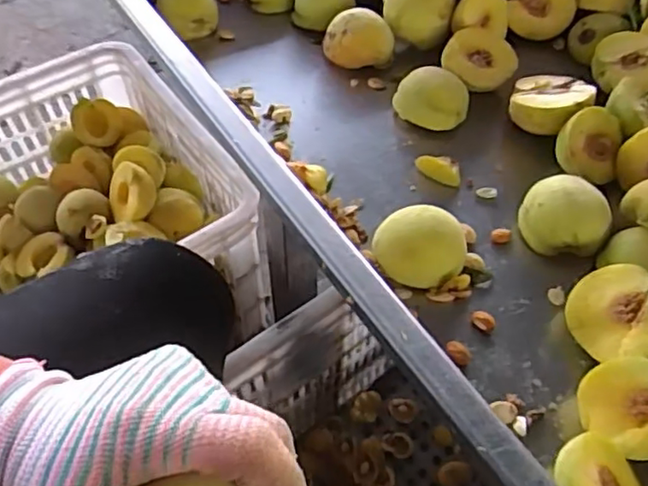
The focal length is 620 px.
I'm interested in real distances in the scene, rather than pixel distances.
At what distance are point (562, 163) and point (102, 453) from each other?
0.388m

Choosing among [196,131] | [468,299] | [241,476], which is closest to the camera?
[241,476]

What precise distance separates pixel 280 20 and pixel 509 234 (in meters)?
0.319

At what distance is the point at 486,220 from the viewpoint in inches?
18.30

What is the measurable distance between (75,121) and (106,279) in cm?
41.5

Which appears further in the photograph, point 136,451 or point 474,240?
point 474,240

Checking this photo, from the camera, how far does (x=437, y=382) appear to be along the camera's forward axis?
33.0 centimetres

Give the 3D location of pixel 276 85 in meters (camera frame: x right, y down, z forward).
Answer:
(-0.043, -0.143, 0.560)

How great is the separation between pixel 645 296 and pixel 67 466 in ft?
1.120

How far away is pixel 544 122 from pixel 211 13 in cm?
31.9

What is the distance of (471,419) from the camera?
0.316 metres

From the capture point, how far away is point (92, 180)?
75.1 cm

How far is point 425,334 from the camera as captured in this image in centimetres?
34.8

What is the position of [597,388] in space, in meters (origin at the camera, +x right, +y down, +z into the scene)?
(0.159, 0.085, 0.361)

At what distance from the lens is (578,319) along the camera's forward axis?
1.306 ft

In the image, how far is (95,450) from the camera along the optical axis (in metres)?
0.219

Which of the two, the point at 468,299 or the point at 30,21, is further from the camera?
the point at 30,21

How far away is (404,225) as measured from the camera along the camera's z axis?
418mm

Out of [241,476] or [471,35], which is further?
[471,35]

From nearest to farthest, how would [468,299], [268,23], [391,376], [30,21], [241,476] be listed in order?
[241,476] < [468,299] < [268,23] < [391,376] < [30,21]

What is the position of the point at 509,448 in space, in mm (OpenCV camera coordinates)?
(92, 102, 308)

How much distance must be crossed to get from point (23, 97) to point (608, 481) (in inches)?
29.41

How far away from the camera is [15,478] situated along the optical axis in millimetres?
233
